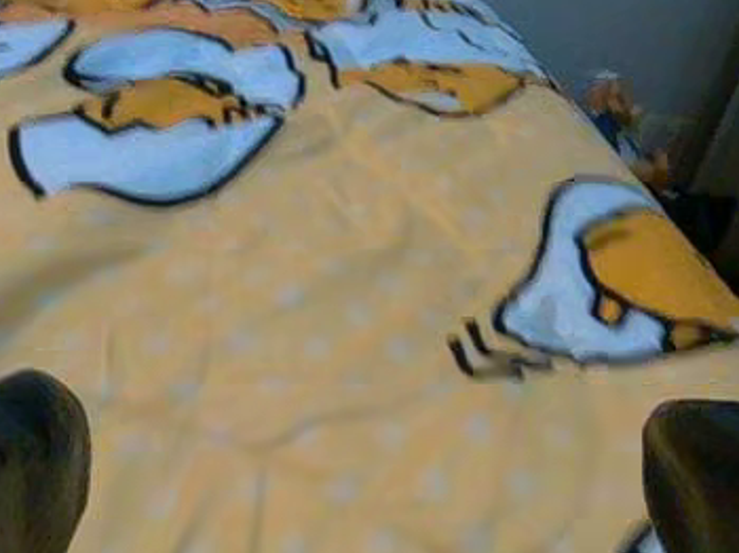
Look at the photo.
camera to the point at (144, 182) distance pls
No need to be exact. It's roughly 39 centimetres from the lens.
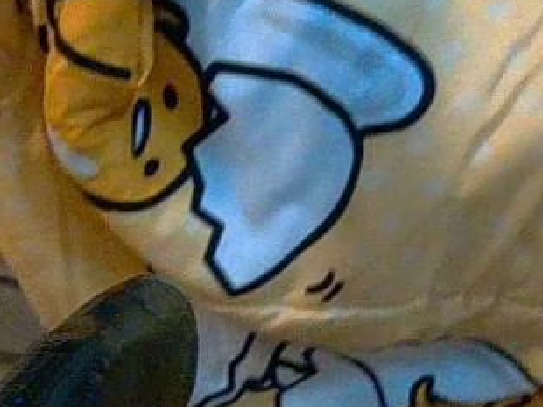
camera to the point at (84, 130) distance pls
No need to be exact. It's roughly 32 centimetres from the lens.
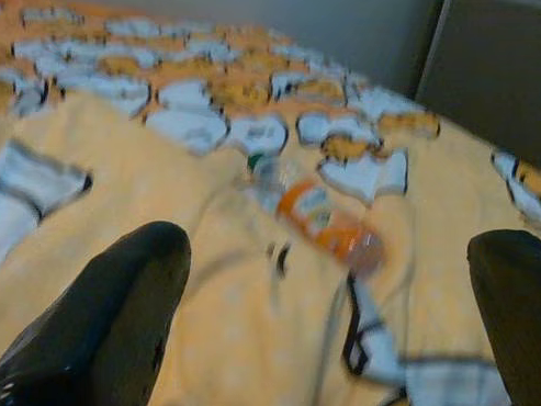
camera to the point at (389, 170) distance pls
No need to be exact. It's roughly 54 centimetres from the lens.
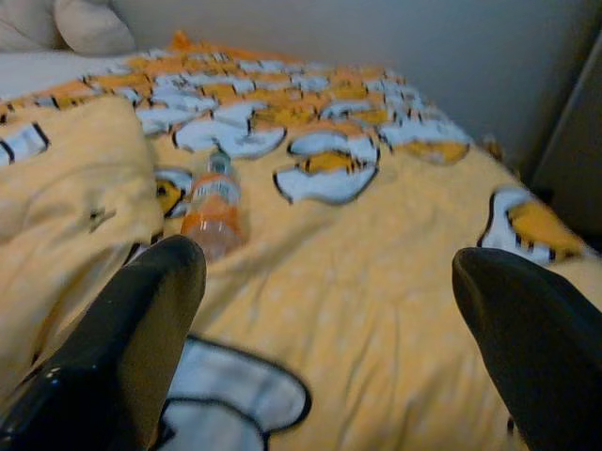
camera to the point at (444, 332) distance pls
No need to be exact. It's roughly 31 centimetres from the lens.
